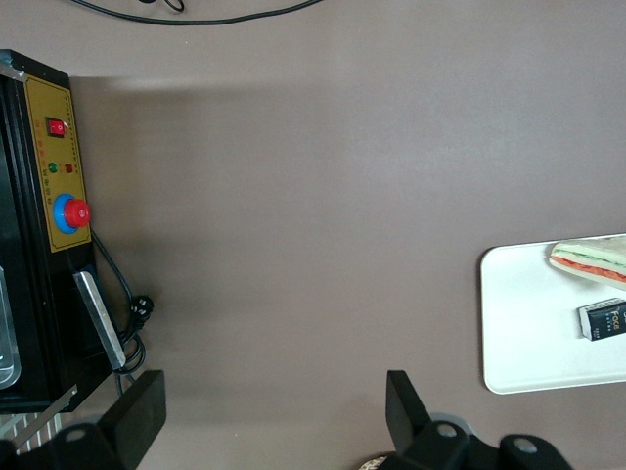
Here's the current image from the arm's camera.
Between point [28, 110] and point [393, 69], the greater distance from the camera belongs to point [393, 69].
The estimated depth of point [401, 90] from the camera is 55.2 centimetres.
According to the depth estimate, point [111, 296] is 57.9 centimetres from the camera.
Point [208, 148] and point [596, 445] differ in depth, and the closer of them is point [208, 148].
